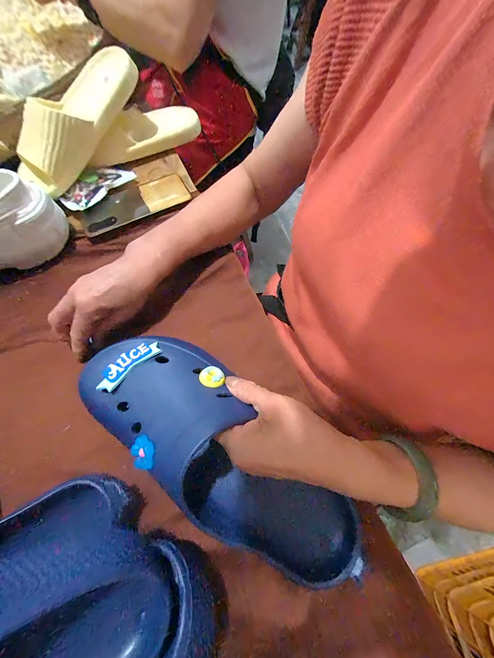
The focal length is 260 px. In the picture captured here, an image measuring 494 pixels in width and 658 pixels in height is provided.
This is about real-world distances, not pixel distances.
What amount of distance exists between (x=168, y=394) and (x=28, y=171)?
432 millimetres

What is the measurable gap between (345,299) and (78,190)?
1.310 feet

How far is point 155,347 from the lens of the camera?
0.26 m

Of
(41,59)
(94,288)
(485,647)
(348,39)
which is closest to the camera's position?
(348,39)

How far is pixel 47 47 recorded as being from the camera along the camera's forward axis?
470 millimetres

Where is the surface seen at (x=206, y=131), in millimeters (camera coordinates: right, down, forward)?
(-91, -448, 586)

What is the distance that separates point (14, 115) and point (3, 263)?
0.22 metres

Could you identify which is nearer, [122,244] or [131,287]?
[131,287]

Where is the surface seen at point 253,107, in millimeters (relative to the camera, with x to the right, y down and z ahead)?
(16, -532, 617)

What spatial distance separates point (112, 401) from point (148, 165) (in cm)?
40.1

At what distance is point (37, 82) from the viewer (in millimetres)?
391

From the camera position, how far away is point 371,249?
0.19m

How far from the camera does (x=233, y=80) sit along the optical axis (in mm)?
526

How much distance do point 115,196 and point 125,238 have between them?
83 millimetres

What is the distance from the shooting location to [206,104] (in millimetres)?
526

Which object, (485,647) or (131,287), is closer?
(131,287)

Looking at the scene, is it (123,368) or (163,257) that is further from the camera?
(163,257)

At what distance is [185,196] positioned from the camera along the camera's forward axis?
38.9cm

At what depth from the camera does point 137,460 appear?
20.7 centimetres

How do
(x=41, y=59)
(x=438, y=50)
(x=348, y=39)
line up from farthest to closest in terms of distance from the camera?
(x=41, y=59) > (x=348, y=39) > (x=438, y=50)

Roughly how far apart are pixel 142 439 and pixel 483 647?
2.734 ft

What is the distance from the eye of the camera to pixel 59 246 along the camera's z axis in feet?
1.15

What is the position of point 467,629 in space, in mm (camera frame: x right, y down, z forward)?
(459, 625, 536)
